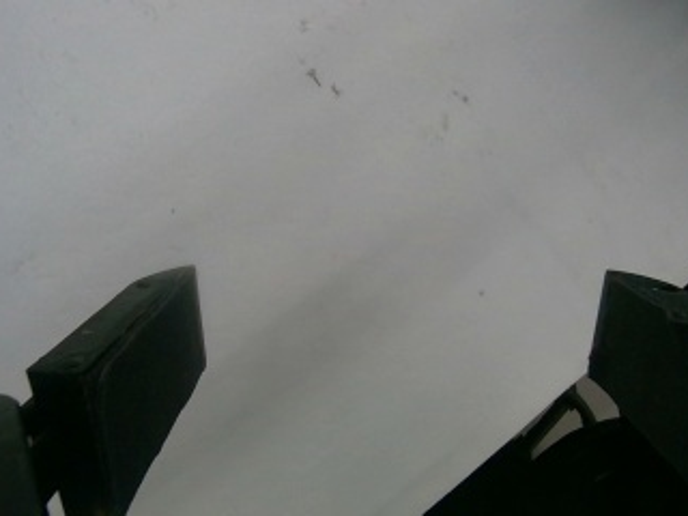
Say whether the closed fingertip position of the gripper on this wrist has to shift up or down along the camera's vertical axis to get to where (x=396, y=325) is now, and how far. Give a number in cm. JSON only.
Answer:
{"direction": "down", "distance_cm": 1.9}

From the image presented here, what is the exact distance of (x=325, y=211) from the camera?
182 mm

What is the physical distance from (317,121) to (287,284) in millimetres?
65

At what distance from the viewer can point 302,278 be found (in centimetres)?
18.0

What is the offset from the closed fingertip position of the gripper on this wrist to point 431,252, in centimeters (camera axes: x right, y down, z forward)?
(2.4, -1.0, 7.3)

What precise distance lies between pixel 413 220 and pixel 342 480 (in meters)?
0.105

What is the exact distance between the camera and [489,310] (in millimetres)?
188

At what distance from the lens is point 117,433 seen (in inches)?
2.63

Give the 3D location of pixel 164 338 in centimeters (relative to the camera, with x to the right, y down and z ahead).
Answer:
(-3.2, 1.4, 8.2)

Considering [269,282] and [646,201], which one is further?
[646,201]

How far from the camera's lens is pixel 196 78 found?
0.584 ft

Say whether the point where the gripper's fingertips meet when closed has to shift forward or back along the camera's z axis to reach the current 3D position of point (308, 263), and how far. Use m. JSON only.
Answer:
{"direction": "forward", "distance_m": 0.067}

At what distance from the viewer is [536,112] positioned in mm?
194

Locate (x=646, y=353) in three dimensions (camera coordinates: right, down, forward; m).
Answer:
(0.051, 0.016, 0.078)

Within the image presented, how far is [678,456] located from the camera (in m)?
0.071

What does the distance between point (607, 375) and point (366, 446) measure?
0.370 ft

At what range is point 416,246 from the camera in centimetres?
18.6

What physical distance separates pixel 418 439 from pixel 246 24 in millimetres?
176

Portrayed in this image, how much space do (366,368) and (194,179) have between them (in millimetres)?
98

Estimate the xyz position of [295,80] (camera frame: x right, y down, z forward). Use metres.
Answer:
(-0.019, -0.069, 0.183)

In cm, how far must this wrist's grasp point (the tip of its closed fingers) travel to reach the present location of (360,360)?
7.5

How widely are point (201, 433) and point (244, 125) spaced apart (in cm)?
11.7

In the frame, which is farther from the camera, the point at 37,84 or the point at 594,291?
the point at 594,291

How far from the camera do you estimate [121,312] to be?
77mm
